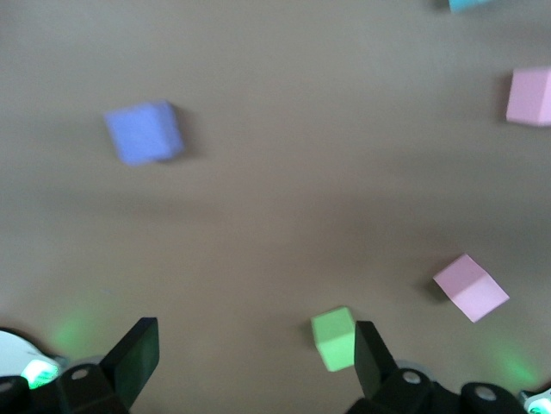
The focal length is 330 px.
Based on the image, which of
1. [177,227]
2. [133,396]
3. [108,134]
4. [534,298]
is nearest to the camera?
[133,396]

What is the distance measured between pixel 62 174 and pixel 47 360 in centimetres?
34.2

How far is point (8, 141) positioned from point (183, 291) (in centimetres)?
32.2

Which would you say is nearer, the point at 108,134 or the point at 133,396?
the point at 133,396

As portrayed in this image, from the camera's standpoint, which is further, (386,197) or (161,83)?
(386,197)

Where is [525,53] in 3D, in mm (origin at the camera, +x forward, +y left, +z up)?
(416, -311, 197)

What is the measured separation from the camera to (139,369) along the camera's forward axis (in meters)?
0.13

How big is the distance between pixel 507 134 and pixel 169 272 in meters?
0.53

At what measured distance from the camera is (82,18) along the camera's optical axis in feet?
1.30

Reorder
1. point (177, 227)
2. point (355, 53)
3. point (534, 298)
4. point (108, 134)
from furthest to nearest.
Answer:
point (534, 298)
point (177, 227)
point (108, 134)
point (355, 53)

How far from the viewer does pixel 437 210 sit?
1.606 feet

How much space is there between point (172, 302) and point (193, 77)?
34.7 centimetres

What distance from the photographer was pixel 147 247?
0.51 m

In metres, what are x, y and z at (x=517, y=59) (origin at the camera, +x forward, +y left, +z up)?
(0.418, -0.303, 0.190)

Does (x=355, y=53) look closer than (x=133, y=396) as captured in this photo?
No

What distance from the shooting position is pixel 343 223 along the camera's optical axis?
0.50 m

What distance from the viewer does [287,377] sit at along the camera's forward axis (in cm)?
60.5

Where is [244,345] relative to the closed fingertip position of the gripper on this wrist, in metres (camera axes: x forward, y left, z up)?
(0.412, 0.047, -0.171)

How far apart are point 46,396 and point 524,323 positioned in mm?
692

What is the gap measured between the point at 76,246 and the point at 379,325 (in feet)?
1.65

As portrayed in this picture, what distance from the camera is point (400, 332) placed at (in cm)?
57.2

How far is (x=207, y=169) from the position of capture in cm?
46.4

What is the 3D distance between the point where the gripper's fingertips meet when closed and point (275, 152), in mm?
324

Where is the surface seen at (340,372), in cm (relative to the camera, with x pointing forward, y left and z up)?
(60.2, -11.3, -29.2)

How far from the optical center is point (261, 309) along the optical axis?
550 millimetres

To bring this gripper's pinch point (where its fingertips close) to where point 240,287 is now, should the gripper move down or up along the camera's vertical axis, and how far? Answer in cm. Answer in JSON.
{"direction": "down", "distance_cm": 6.1}

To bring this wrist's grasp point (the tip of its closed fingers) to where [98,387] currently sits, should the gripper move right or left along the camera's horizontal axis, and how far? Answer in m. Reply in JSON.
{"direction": "left", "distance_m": 0.042}
